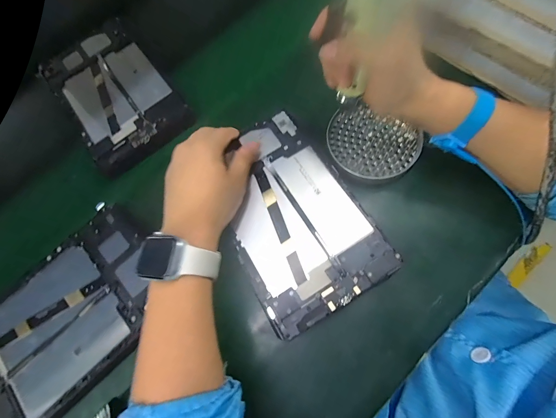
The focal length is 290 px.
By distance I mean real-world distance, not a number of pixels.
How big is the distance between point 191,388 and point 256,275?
12.6cm

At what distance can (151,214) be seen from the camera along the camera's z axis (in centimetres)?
36.1

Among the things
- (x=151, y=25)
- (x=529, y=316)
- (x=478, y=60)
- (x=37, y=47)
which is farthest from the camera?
(x=151, y=25)

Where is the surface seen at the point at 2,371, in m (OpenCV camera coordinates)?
(-0.300, 0.177, 0.313)

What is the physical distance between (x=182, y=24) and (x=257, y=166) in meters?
0.50

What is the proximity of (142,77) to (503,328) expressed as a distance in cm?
58.5

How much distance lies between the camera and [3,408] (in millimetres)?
303

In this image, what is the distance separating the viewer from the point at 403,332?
309 millimetres

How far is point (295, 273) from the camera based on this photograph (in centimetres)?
31.7

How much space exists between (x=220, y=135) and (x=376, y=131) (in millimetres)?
201

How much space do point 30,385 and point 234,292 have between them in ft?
0.77

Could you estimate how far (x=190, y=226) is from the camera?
10.18 inches

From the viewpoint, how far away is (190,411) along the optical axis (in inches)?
8.14

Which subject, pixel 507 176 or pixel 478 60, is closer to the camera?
pixel 507 176

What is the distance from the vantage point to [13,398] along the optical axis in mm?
305

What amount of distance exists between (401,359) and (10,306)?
1.450ft

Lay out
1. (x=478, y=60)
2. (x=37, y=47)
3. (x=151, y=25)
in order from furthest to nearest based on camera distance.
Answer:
(x=151, y=25) → (x=37, y=47) → (x=478, y=60)

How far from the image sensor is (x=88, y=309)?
327 millimetres

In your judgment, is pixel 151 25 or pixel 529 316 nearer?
pixel 529 316

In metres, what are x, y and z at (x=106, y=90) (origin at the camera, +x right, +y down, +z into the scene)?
(-0.253, -0.174, 0.425)

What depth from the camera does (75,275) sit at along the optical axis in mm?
339

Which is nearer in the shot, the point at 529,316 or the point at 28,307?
the point at 28,307

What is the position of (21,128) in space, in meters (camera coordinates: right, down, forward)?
(-0.471, -0.147, 0.528)
